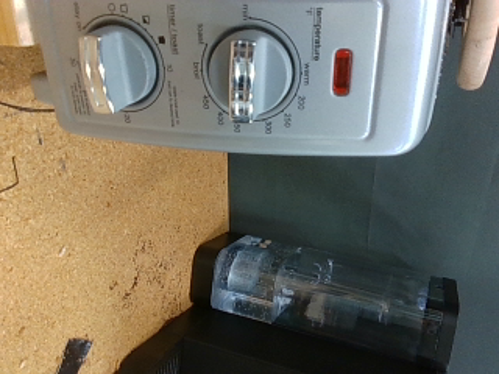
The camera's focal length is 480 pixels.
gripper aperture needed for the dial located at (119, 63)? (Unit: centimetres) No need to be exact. 3 centimetres.
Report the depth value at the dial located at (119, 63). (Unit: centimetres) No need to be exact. 20 centimetres.
